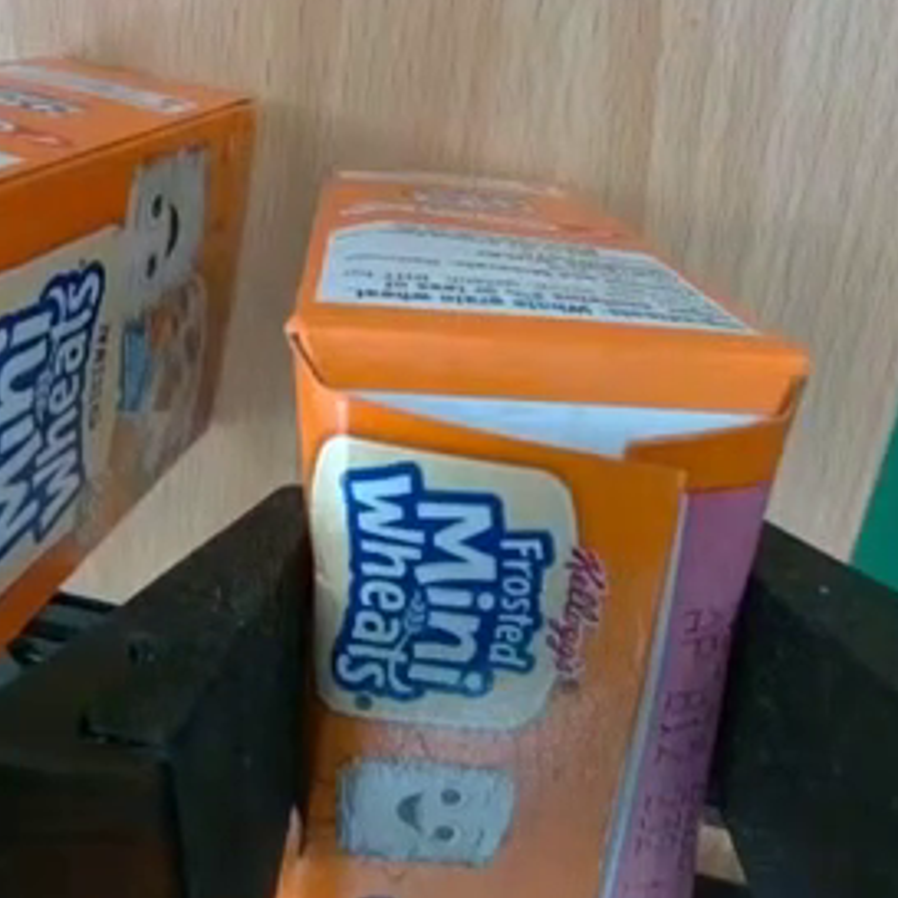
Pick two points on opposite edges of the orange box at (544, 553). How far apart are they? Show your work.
Actual size ≈ 3.4 cm
Edges: (313, 550), (750, 557)
Size in the image = √((750 − 313)² + (557 − 550)²) = 437 px
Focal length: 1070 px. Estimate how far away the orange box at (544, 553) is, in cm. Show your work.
Distance from the camera = focal length × actual size / size in the image = 1070 × 3.4 / 437 = 8.3 cm
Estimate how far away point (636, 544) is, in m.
0.081
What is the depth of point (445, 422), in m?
0.079
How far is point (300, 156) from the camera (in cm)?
20.5
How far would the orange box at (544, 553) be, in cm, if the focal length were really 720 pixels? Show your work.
Distance from the camera = focal length × actual size / size in the image = 720 × 3.4 / 437 = 5.6 cm
